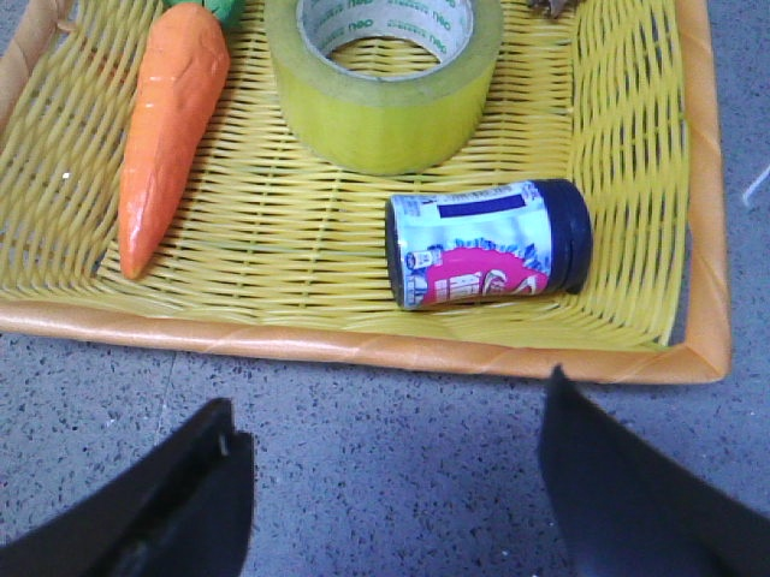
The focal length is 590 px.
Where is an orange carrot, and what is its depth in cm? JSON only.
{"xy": [170, 126], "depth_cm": 27.6}
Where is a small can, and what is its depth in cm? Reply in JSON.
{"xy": [487, 244], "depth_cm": 22.8}
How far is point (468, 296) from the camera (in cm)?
23.7
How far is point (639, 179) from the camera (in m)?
0.254
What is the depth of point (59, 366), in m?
0.264
